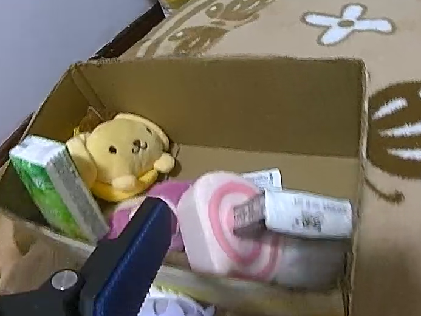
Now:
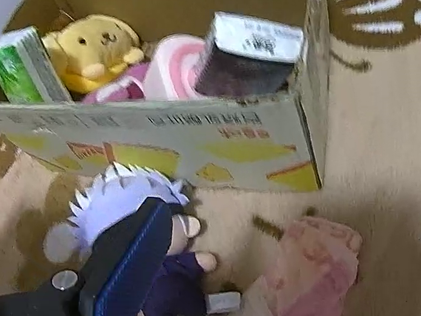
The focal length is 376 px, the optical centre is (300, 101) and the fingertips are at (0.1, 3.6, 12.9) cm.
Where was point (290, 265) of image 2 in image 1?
out of view
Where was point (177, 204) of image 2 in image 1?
out of view
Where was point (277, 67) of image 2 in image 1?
[325, 243]
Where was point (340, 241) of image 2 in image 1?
out of view
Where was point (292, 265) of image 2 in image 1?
out of view
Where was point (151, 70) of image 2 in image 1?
[187, 201]
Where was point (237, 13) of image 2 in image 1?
[280, 156]
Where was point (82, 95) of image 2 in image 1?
[110, 204]
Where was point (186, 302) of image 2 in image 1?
out of view
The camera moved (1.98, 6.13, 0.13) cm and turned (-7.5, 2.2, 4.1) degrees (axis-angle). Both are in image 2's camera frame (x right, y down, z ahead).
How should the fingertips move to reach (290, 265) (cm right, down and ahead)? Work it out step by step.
Same point in image 1: out of view, so can't triangulate
Depth: about 19.0 cm
Right of the camera: about -0.5 cm
Down from the camera: about 8.9 cm
From the fingertips = (right, down, depth) - fingertips = (-0.5, 8.9, 19.0) - (0.1, 3.6, 12.9) = (-0.6, 5.3, 6.1) cm
Would closing now pinch that exact spot? no
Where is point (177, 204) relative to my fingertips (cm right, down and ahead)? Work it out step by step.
Same point in image 1: out of view, so can't triangulate
Depth: about 22.2 cm
Right of the camera: about -7.8 cm
Down from the camera: about 6.5 cm
From the fingertips = (right, down, depth) - fingertips = (-7.8, 6.5, 22.2) - (0.1, 3.6, 12.9) = (-7.9, 2.9, 9.3) cm
Would closing now pinch that exact spot? no
